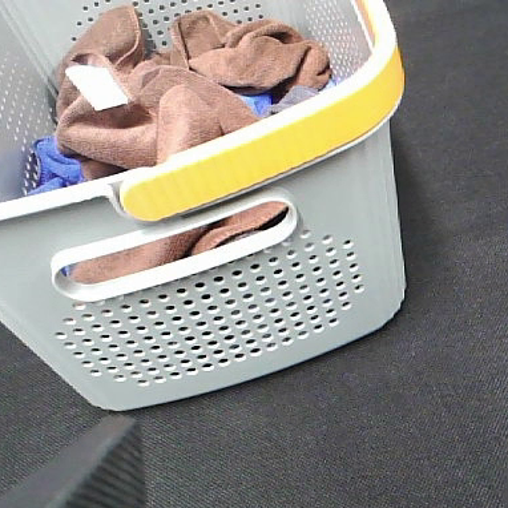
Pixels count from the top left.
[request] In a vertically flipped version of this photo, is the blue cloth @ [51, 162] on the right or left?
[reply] left
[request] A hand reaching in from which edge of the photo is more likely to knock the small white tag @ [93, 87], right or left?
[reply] left
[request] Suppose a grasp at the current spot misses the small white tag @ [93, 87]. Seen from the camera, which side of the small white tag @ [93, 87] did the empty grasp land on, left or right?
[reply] right
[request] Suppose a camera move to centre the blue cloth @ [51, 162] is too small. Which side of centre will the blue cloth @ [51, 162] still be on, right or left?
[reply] left
